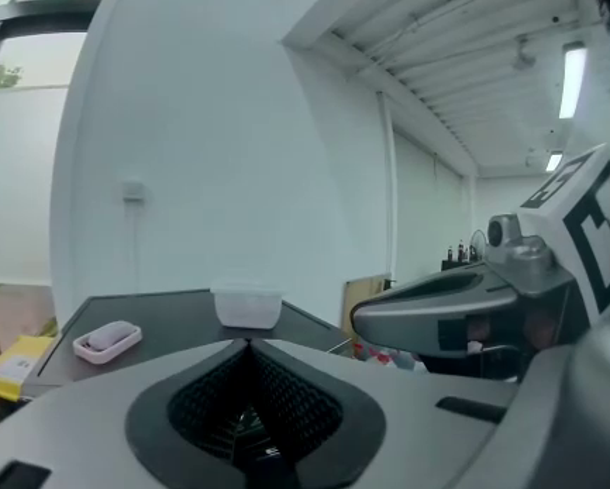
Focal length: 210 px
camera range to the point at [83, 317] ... 31.7 centimetres
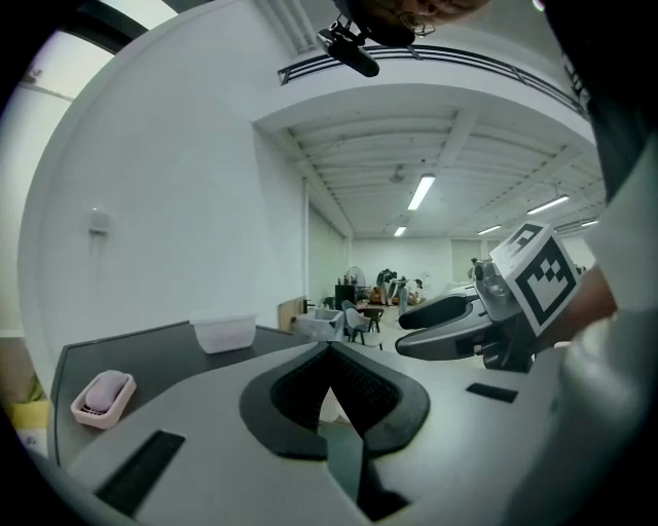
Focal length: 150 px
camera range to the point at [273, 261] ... 137.6 centimetres
